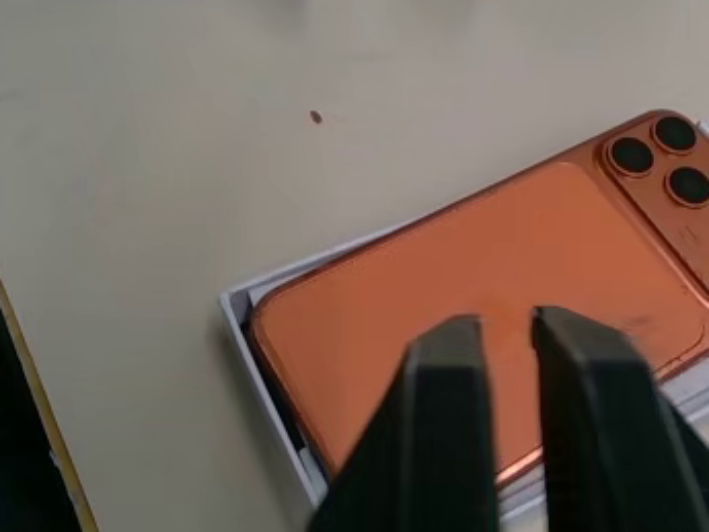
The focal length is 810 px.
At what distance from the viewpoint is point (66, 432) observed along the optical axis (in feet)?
0.832

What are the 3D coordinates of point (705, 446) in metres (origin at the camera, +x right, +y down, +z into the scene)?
(0.031, 0.016, 0.069)

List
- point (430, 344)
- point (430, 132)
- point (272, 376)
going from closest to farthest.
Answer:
point (430, 344), point (272, 376), point (430, 132)

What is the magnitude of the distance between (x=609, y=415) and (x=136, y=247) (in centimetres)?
24.5

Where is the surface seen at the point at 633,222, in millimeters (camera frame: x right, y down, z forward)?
(93, -14, 262)

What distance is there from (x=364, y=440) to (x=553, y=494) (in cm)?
2.2

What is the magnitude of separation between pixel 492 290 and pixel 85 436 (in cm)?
13.0

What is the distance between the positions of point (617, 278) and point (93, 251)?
0.585 ft

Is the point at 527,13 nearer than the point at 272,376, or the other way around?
the point at 272,376

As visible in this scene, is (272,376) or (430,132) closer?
(272,376)

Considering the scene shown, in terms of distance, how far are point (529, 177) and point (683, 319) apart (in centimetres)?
7.1

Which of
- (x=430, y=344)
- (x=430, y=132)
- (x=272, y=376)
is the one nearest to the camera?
(x=430, y=344)

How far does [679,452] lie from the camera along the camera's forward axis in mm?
65

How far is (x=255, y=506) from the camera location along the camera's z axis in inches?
9.36

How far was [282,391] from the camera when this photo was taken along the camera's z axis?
0.236m

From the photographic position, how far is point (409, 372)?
0.079 meters

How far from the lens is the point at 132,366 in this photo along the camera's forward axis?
26.6 cm

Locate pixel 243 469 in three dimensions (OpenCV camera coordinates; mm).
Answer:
(-32, 60, 245)

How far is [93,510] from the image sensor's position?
9.43 inches

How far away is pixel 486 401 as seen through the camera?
75 millimetres

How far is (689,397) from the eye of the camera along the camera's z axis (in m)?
0.250

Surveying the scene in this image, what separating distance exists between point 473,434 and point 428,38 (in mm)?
301

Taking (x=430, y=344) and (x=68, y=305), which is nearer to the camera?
(x=430, y=344)
